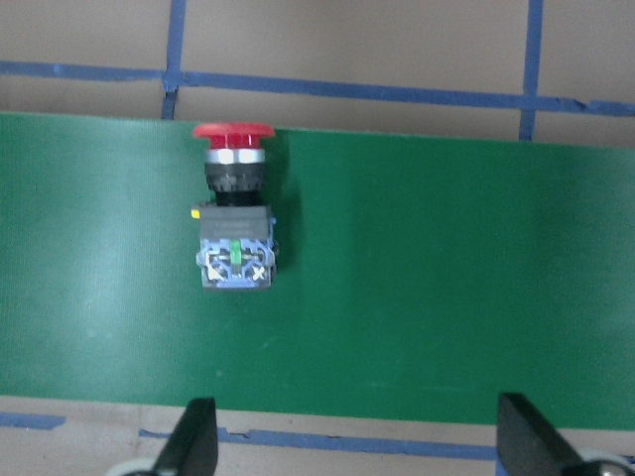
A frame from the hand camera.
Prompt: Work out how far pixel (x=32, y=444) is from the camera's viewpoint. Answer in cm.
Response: 32 centimeters

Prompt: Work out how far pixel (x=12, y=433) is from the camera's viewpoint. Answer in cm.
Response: 32 centimeters

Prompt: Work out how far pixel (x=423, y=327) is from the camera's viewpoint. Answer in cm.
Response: 25 centimeters

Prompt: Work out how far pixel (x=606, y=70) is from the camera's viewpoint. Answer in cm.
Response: 31 centimeters

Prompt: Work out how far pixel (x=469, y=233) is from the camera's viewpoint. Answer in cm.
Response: 25 centimeters

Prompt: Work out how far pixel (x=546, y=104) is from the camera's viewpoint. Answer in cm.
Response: 31 centimeters

